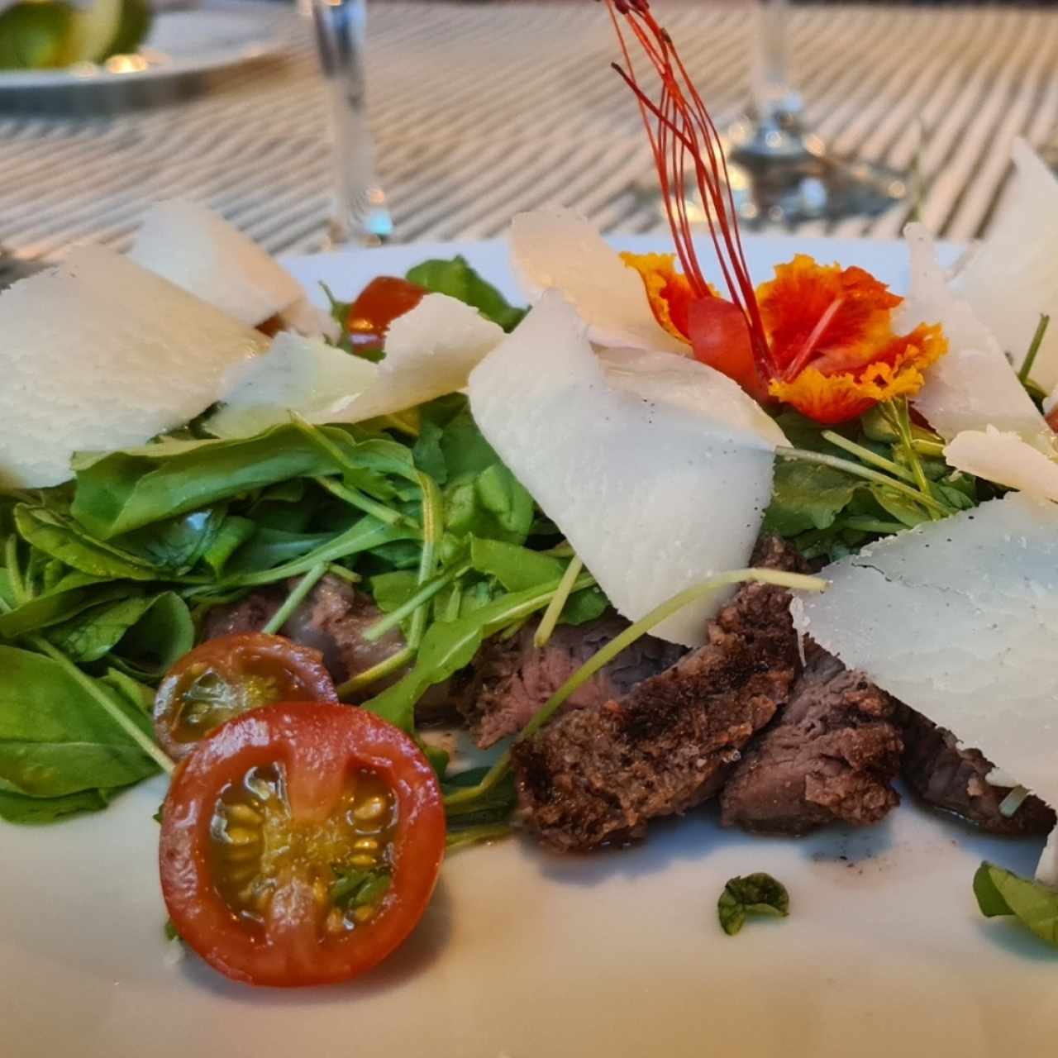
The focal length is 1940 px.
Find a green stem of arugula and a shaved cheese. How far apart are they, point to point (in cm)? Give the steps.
Green stem of arugula: pixel (622, 645), depth ~ 21.5 cm
Shaved cheese: pixel (628, 457), depth ~ 21.5 cm
Difference across the image ~ 2.1 cm
Depth difference = 21.5 - 21.5 = 0.0 cm
Straight-line distance = sqrt(difference across the image**2 + depth difference**2) = sqrt(2.1**2 + 0.0**2) = 2.1 cm
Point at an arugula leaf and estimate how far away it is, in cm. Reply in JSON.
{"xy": [217, 475], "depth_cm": 23.7}
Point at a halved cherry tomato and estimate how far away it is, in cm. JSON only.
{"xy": [301, 845], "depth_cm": 19.9}
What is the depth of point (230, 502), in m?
0.242
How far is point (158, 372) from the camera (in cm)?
24.1
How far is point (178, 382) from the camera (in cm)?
24.2
